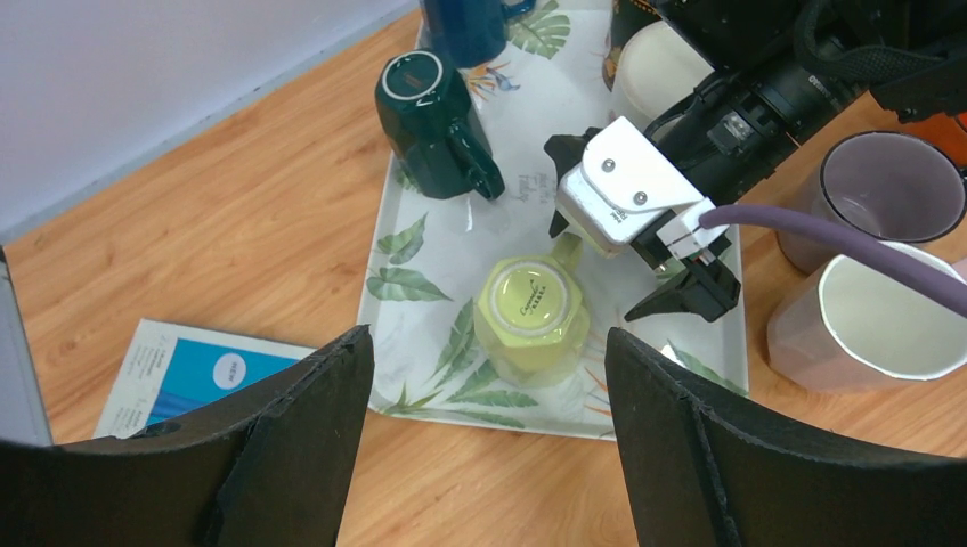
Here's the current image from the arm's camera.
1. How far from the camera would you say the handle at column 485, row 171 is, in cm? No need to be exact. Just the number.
39
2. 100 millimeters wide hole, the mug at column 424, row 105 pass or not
Yes.
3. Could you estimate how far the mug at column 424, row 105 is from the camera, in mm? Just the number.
361
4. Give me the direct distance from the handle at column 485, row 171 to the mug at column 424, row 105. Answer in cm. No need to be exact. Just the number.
7
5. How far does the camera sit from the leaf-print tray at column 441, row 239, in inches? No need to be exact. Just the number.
17
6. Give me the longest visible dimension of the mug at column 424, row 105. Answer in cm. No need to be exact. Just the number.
12
